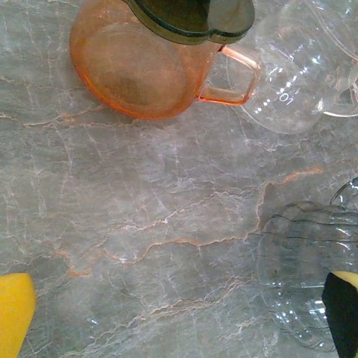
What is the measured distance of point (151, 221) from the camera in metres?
0.204

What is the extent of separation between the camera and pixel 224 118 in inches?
10.18

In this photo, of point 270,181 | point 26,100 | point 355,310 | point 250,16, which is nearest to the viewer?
point 355,310

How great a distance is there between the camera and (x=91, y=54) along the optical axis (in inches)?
7.80

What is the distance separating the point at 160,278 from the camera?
0.640ft

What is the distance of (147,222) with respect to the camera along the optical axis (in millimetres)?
202

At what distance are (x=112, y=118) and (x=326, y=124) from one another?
231 mm

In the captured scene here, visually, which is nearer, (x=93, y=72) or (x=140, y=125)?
(x=93, y=72)

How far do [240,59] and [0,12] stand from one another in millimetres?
170

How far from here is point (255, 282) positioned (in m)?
0.224

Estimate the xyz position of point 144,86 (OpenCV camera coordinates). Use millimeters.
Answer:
(-25, -65, 207)

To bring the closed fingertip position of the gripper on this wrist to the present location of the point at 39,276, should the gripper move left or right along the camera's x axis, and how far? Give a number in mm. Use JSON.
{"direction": "left", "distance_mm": 80}

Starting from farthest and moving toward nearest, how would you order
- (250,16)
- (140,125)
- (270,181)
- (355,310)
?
(270,181) → (140,125) → (250,16) → (355,310)

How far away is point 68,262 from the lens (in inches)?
6.89

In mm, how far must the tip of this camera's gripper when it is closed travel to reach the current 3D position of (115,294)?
102

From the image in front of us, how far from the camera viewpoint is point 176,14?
0.139 meters

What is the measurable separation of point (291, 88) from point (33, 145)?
199 mm

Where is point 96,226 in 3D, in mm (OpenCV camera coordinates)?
(-53, 31, 187)

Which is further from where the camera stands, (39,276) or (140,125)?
(140,125)

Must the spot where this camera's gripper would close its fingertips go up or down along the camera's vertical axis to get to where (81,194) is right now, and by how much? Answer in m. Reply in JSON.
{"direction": "up", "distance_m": 0.025}

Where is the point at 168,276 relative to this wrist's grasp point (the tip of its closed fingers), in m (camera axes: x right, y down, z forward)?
(-0.006, 0.031, 0.104)

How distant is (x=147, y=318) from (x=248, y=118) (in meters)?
0.187

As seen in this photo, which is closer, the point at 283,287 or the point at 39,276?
the point at 39,276

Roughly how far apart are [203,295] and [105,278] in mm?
70

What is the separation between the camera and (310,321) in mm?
198

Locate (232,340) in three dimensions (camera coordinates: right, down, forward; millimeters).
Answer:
(37, 113, 203)

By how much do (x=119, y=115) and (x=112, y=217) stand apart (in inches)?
2.98
